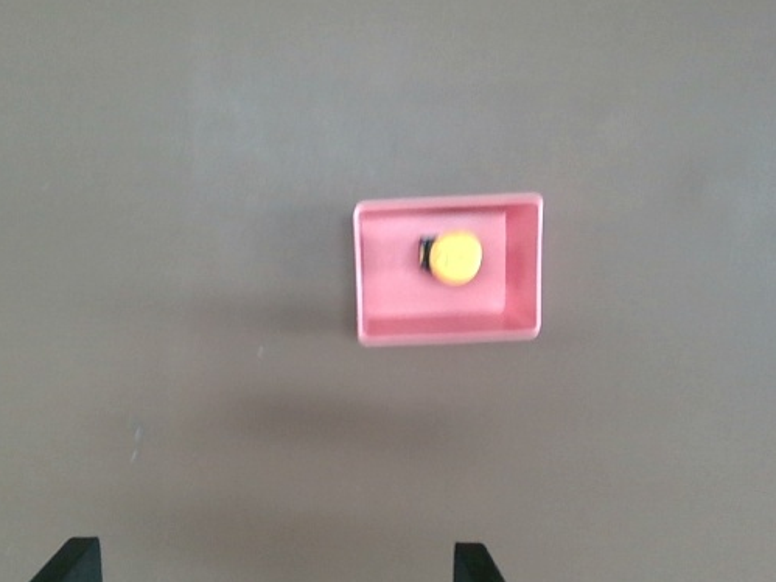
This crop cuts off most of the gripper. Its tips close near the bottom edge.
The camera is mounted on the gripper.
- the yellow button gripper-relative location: Right: 11 cm, up: 9 cm, forward: 29 cm
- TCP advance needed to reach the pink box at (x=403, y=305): 38 cm
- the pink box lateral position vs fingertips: Right: 9 cm
